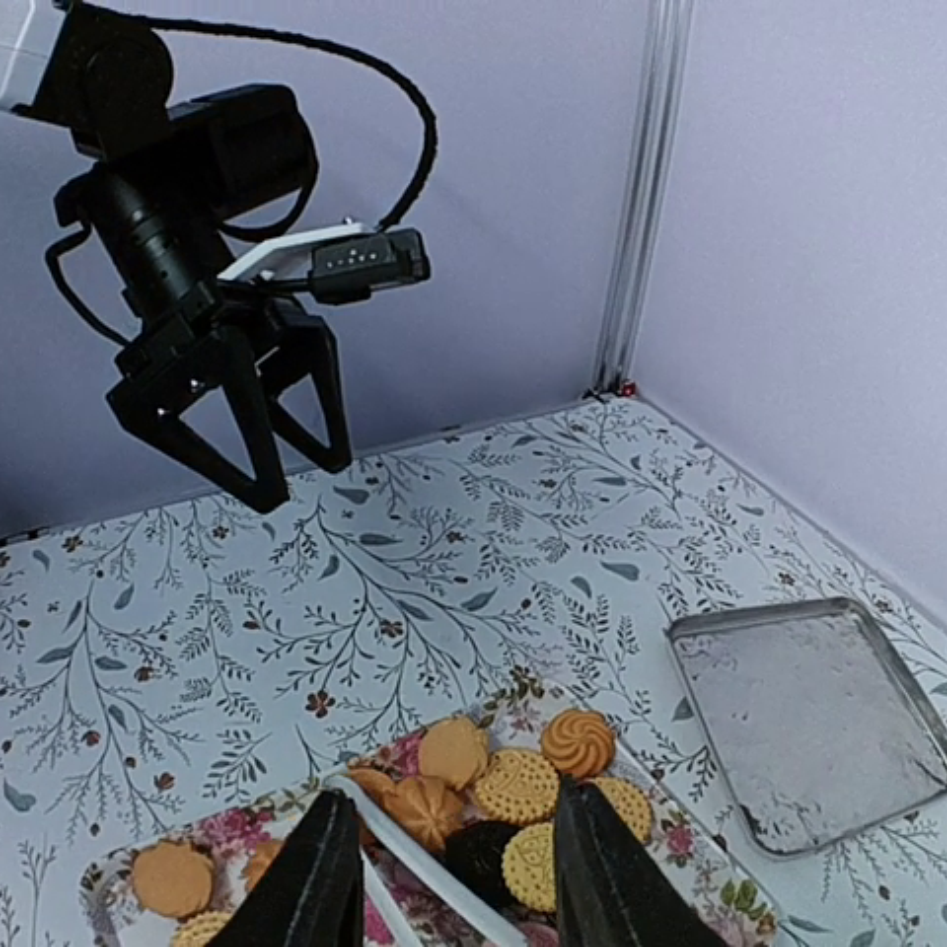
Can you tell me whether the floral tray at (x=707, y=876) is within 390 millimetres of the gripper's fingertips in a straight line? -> Yes.
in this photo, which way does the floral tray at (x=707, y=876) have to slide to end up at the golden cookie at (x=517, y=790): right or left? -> Left.
